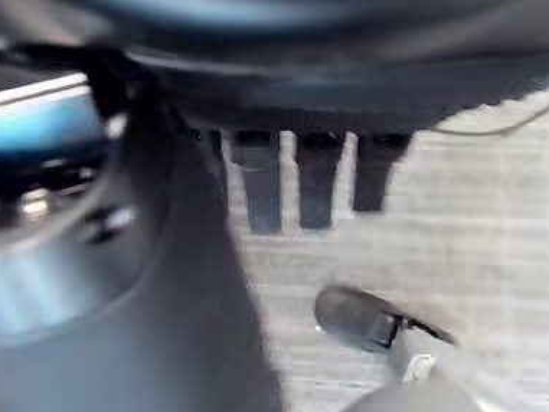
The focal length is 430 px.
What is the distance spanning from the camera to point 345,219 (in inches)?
24.63

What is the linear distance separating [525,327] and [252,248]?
15.31 inches

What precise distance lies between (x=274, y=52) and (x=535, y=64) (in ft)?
0.136

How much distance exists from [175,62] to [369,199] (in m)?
0.100

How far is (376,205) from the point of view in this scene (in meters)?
0.152

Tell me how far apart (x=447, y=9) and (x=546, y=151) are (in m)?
0.652

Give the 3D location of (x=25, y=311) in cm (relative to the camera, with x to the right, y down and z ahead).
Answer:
(-2.7, 1.1, 5.2)

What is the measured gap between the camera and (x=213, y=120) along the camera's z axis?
7.9cm

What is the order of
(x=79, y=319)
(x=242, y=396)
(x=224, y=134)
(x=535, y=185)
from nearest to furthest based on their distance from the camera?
(x=79, y=319)
(x=242, y=396)
(x=224, y=134)
(x=535, y=185)

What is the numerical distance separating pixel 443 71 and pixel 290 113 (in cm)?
2.7

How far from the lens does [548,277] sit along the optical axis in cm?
57.5

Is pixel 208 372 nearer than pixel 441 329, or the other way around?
pixel 208 372

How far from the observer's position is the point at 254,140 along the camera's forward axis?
106 mm

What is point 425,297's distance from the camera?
0.599 metres

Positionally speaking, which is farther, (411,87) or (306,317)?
(306,317)

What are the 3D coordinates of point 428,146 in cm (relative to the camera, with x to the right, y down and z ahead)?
(22.7, -8.8, 61.5)

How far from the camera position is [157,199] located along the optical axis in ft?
0.192

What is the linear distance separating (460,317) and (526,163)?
0.238 metres

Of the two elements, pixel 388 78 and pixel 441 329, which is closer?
pixel 388 78

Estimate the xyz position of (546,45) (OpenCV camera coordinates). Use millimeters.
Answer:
(41, -24, 60)

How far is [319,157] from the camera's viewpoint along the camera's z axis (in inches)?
4.64

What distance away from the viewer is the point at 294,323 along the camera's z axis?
24.66 inches

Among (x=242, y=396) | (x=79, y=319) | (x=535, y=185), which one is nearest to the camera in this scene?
(x=79, y=319)
